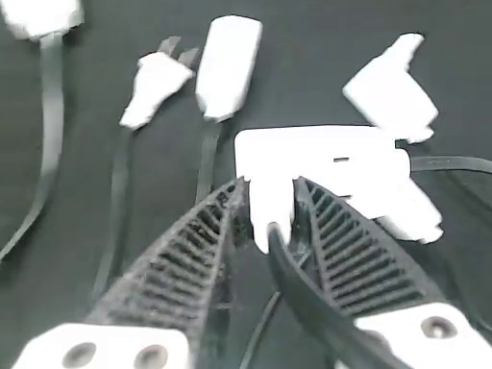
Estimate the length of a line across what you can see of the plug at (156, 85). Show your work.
Actual size ≈ 2.4 cm
Edge pixels: (137, 66), (168, 96)
Apparent size = √((168 − 137)² + (96 − 66)²) = 43 px
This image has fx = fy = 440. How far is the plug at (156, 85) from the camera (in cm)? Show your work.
Depth = focal length × actual size ÷ apparent size = 440 × 2.4 ÷ 43 = 24.6 cm
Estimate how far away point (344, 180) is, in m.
0.138
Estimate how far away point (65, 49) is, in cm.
25.4
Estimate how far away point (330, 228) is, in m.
0.109
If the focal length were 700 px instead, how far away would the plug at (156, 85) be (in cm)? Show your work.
Depth = focal length × actual size ÷ apparent size = 700 × 2.4 ÷ 43 = 39.1 cm
